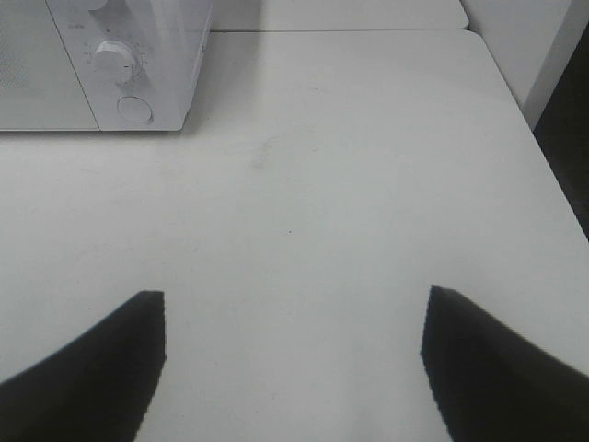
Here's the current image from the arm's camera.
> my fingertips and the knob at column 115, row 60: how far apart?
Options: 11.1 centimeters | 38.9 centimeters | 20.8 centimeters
38.9 centimeters
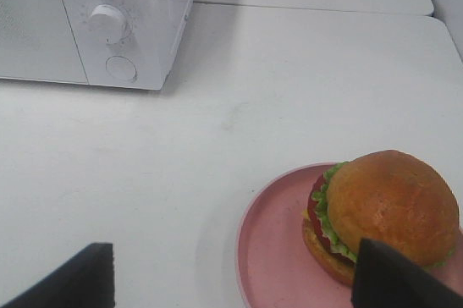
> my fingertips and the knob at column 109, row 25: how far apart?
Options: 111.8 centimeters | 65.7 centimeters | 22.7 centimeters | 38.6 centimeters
38.6 centimeters
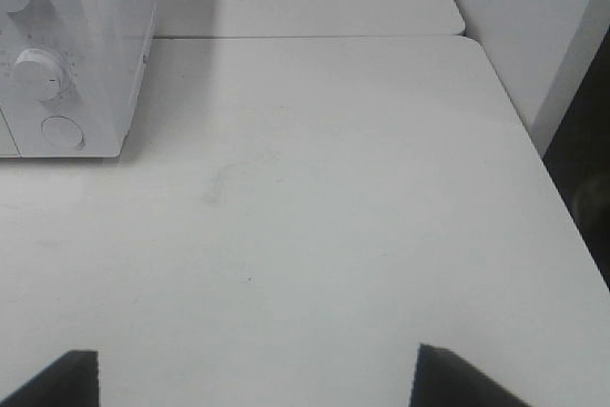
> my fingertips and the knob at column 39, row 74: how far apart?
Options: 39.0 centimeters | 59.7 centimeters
39.0 centimeters
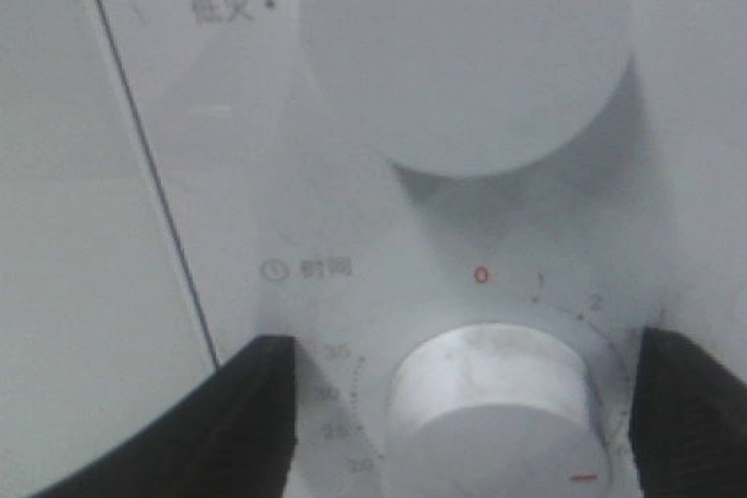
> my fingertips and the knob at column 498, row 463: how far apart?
1.4 centimeters
